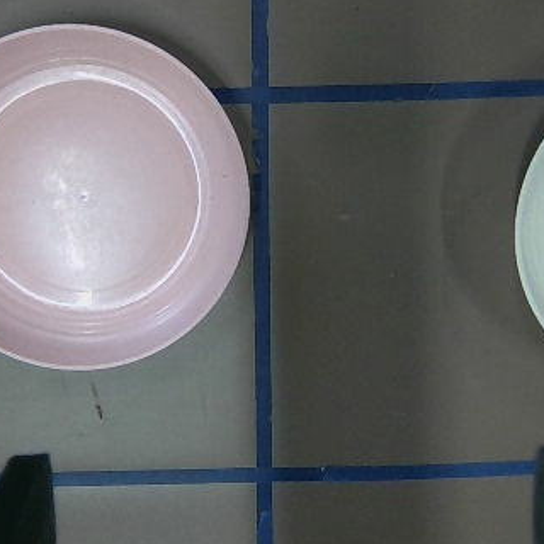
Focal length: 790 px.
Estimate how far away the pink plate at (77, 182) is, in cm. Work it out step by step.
Actual size ~ 20.5 cm
Edges: (74, 26), (74, 368)
Apparent size = 368 - 26 = 342 px
Depth = focal length * actual size / apparent size = 790 * 20.5 / 342 = 47.4 cm
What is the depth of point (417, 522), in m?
0.51
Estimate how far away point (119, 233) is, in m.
0.48
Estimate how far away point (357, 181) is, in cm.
47.9
